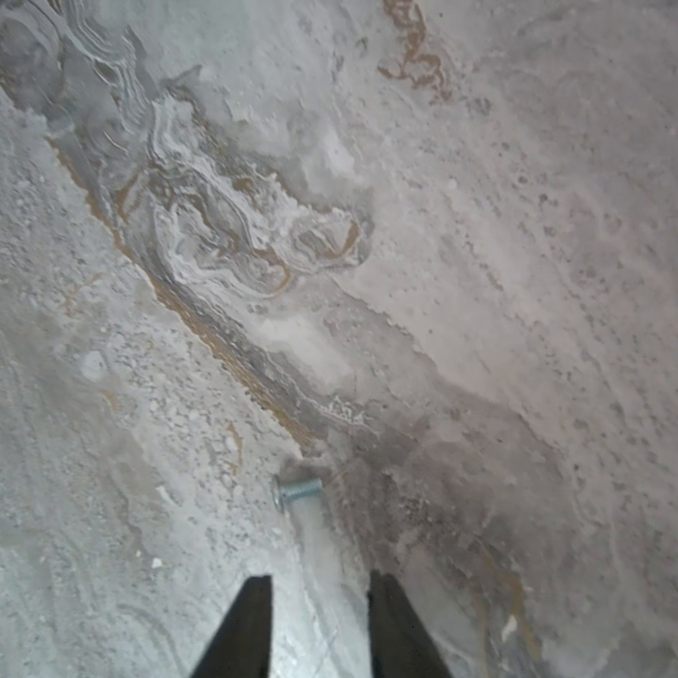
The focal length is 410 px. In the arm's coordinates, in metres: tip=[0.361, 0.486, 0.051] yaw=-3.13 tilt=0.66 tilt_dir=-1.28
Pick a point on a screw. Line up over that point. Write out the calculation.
Screw: pixel (288, 491)
Spot straight below the gripper: (348, 556)
Offset right in the image ≈ -0.019 m
Offset up in the image ≈ 0.018 m
Image right, in the arm's axes = (cos(yaw), sin(yaw)) = (cos(-3.13), sin(-3.13)) = (-1.000, -0.012)
Image up, in the arm's axes = (-sin(yaw), cos(yaw)) = (0.012, -1.000)
Move = offset right × image right + offset up × image up = -0.019 × (-1.000, -0.012) + 0.018 × (0.012, -1.000) = (0.019, -0.018) m
Target = tip + move = (0.361, 0.486) + (0.019, -0.018) = (0.380, 0.468) m
Length of the move = √(0.019² + (-0.018)²) = 0.026 m
Lined up before the move (within 0.02 m)? 0.026 ≥ 0.02, so no
